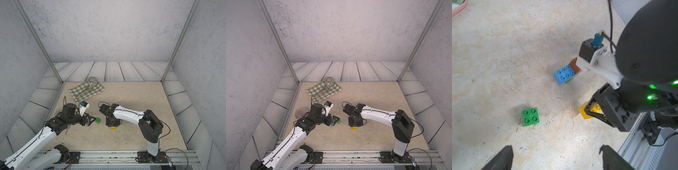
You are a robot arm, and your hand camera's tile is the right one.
(1) Say whether the loose green brick seen at 530,117 is left of the gripper. Reply YES or NO.
Solution: YES
(2) How far forward of the tool tip is the loose green brick seen at 530,117, along the tool axis (centimeters)?
Solution: 10.8
